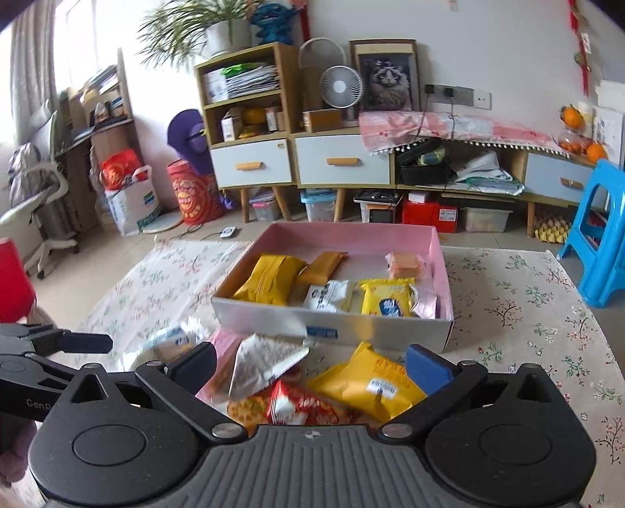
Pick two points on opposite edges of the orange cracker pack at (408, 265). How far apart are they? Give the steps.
Real span ≈ 5.0 cm
Edges: (387, 264), (425, 267)
Apparent span = √((425 − 387)² + (267 − 264)²) = 38 px
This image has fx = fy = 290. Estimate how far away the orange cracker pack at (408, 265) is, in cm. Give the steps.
Distance from the camera = focal length × real span ÷ apparent span = 290 × 5.0 ÷ 38 = 38.2 cm
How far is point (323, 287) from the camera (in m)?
0.34
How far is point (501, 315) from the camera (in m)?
0.29
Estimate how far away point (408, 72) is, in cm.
96.5
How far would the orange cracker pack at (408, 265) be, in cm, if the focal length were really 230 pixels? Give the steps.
Distance from the camera = focal length × real span ÷ apparent span = 230 × 5.0 ÷ 38 = 30.3 cm
